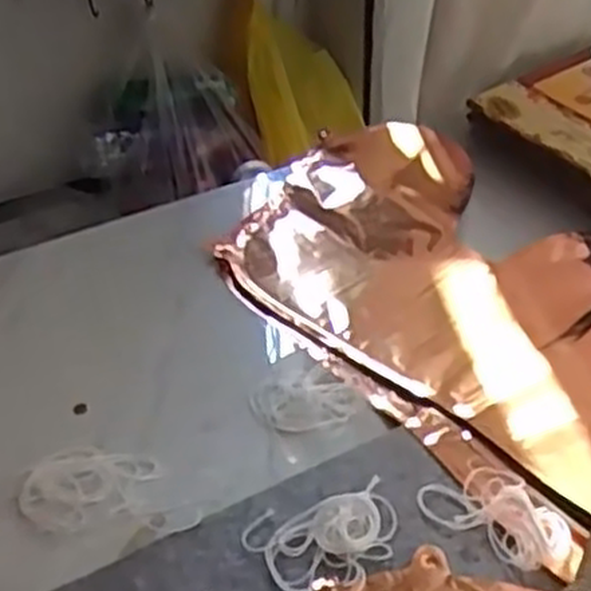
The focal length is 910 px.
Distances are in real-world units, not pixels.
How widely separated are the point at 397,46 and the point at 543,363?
0.487m

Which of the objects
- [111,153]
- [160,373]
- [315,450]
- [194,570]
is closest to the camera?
[194,570]

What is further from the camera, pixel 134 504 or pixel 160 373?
pixel 160 373

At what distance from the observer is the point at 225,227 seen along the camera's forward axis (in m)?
0.613

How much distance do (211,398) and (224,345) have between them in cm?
4.5

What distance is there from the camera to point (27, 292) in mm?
583

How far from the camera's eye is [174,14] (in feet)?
3.614

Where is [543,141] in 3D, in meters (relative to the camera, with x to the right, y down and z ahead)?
(0.173, -0.107, 0.623)

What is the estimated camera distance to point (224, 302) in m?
0.569

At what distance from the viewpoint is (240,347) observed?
0.538 m

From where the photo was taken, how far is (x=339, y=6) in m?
1.222

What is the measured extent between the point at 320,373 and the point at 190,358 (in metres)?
0.076

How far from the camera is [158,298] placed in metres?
0.571

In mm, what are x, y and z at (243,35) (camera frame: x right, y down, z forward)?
(-66, -331, 1156)

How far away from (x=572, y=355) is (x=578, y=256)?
3.79 inches

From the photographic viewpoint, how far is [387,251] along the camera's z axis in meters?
0.599

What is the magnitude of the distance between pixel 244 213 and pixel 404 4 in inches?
14.02

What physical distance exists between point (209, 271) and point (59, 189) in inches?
25.58

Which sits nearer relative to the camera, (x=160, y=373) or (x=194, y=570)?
(x=194, y=570)

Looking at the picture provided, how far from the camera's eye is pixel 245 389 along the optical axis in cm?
51.0

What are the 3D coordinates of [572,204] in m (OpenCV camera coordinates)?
(0.193, -0.063, 0.622)

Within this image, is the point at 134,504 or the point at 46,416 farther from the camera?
the point at 46,416

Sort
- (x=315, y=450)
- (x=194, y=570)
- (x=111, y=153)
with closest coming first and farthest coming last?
(x=194, y=570), (x=315, y=450), (x=111, y=153)
